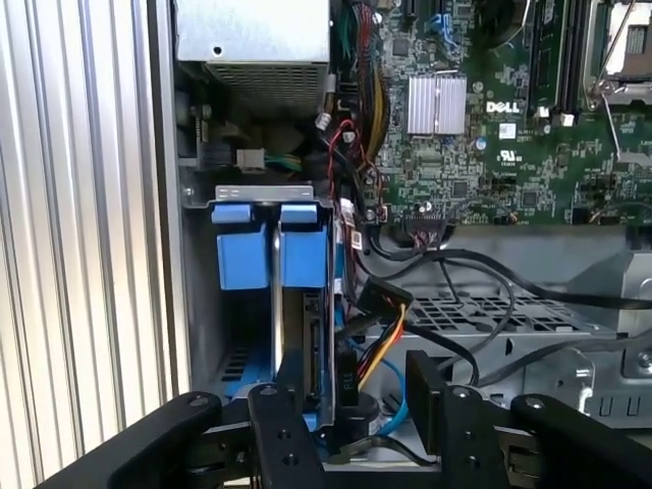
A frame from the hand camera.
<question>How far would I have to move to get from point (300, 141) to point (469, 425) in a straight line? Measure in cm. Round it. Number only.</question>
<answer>26</answer>
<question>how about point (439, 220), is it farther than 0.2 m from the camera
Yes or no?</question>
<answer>Yes</answer>
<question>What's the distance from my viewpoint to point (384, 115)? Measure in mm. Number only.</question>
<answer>251</answer>
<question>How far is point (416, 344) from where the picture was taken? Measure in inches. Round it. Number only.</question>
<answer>10</answer>
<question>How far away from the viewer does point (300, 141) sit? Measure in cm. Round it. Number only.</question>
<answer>31</answer>
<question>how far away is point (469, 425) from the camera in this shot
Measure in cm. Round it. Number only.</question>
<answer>9</answer>
